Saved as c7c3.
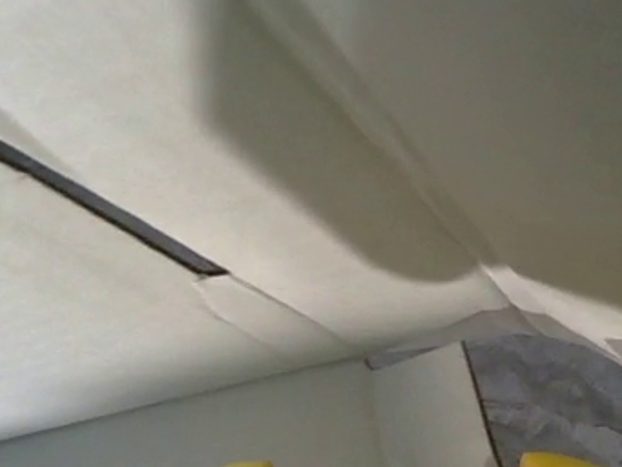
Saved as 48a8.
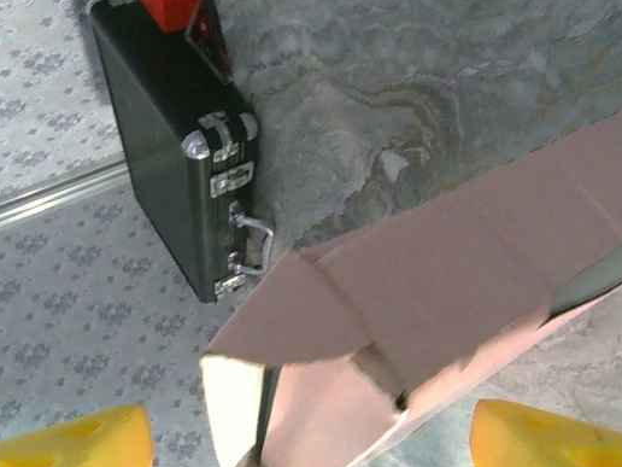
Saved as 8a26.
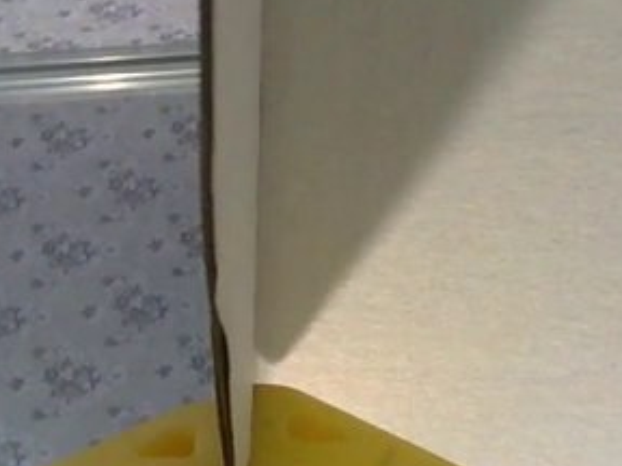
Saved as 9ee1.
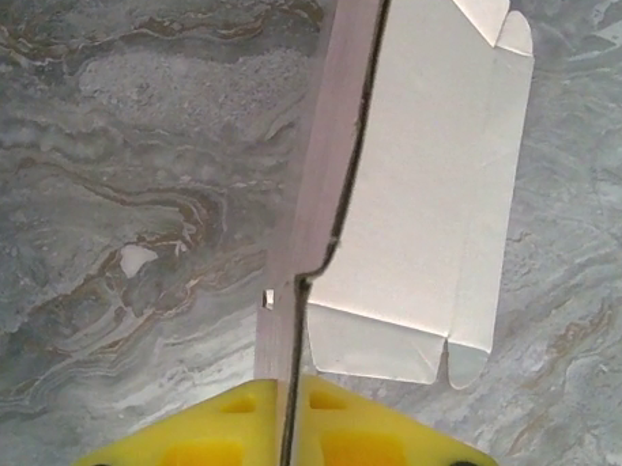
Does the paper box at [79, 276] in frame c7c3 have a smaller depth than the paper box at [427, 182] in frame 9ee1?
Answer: Yes
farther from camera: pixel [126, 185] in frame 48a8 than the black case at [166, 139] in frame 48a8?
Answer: Yes
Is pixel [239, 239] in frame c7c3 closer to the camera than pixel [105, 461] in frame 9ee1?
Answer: No
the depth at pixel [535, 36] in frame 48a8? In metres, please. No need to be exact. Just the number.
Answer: 0.17
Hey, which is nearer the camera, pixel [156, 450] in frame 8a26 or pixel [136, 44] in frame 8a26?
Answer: pixel [156, 450] in frame 8a26
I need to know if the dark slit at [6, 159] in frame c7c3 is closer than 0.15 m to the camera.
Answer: Yes
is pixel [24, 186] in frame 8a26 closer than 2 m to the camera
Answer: Yes
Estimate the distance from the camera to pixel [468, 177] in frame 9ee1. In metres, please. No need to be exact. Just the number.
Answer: 0.32
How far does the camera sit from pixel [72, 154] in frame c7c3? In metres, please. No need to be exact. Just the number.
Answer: 0.07
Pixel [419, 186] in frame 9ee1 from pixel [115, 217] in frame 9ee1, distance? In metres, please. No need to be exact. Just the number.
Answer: 0.18
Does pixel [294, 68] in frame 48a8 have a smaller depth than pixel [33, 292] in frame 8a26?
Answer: Yes
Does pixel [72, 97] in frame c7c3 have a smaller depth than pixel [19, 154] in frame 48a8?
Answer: Yes
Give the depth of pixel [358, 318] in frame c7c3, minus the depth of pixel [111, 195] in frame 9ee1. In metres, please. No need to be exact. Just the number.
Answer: -0.20
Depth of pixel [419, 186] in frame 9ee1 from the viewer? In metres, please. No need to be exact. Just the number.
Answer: 0.30
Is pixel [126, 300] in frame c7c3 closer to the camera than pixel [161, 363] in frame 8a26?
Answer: Yes
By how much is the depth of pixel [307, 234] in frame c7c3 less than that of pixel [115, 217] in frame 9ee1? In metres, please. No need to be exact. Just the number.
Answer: 0.23
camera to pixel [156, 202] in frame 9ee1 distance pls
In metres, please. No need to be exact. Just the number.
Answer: 0.32
